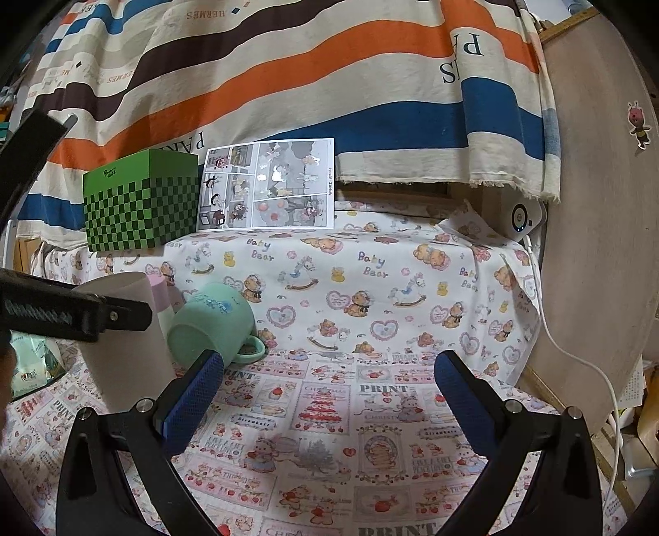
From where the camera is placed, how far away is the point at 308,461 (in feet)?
0.535

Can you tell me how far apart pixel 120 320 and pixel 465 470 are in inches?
10.39

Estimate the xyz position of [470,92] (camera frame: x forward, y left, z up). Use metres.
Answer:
(0.177, -0.145, 0.190)

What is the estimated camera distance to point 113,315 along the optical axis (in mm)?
97

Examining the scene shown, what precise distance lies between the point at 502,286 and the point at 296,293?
0.884ft

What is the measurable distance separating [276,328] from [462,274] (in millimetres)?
246

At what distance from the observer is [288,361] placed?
301mm

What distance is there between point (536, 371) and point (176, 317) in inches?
18.41

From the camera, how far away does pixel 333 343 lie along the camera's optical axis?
0.323 m

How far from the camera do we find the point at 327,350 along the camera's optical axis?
0.326 metres

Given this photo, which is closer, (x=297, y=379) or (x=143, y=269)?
(x=297, y=379)

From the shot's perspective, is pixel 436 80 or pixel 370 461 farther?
pixel 436 80

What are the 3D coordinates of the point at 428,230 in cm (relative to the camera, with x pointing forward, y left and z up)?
(36.2, -15.2, 7.3)

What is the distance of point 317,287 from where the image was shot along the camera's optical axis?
297 mm

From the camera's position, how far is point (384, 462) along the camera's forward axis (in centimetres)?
16.0

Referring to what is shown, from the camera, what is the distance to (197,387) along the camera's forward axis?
0.256 feet

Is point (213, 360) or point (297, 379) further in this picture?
point (297, 379)

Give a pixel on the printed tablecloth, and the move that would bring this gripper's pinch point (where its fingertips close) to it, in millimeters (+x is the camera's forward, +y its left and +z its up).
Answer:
(330, 433), offset (65, 0, -101)
